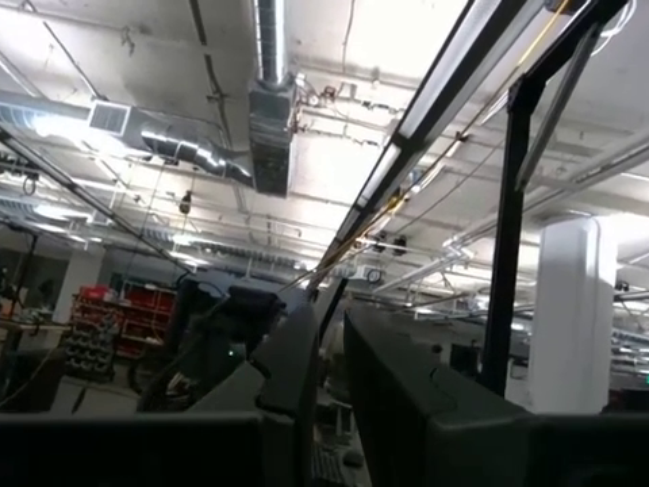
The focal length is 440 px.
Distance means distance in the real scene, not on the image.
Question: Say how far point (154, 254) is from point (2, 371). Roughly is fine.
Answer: about 2.4 m

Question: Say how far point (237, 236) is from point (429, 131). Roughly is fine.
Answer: about 4.1 m

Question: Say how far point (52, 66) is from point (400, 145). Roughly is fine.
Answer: about 2.9 m

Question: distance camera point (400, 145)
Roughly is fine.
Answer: about 2.4 m

